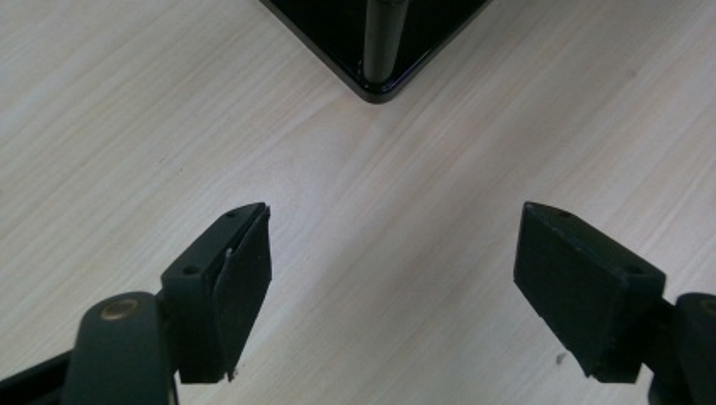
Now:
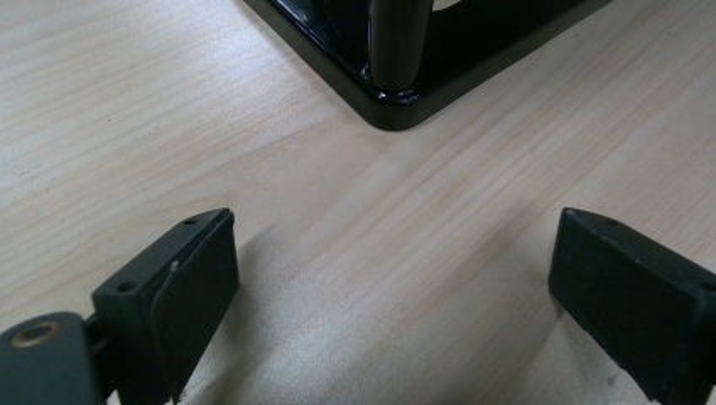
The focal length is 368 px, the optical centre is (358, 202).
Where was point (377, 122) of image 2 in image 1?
[368, 99]
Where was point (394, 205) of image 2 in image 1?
[384, 153]
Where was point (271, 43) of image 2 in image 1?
[284, 36]
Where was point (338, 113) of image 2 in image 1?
[342, 93]
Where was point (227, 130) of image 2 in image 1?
[274, 114]
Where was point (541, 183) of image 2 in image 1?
[466, 129]
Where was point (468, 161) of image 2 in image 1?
[425, 119]
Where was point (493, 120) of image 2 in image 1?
[440, 87]
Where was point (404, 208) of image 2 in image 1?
[390, 155]
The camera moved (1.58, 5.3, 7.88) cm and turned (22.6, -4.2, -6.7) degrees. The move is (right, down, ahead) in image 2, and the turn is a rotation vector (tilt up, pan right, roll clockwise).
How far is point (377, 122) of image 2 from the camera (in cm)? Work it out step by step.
In image 1: (368, 99)
Lens distortion: small
Corrected for the turn = (368, 99) rotated by (-22.6, 4.2, 6.7) degrees = (398, 250)
Shift in y = 250 - 122 = 128 px
Pixels from centre = 250 - 202 = 48 px
Depth = (focal length × move down - pixels from centre × move ahead) / shift = (368 × 5.3 - 48 × 7.88) / 128 = (1950.4 - 378.24) / 128 = 1572.16 / 128 = 12.3 cm
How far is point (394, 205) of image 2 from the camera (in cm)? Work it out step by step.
In image 1: (384, 153)
Lens distortion: small
Corrected for the turn = (384, 153) rotated by (-22.6, 4.2, 6.7) degrees = (410, 306)
Shift in y = 306 - 205 = 101 px
Pixels from centre = 306 - 202 = 104 px
Depth = (focal length × move down - pixels from centre × move ahead) / shift = (368 × 5.3 - 104 × 7.88) / 101 = (1950.4 - 819.52) / 101 = 1130.88 / 101 = 11.2 cm
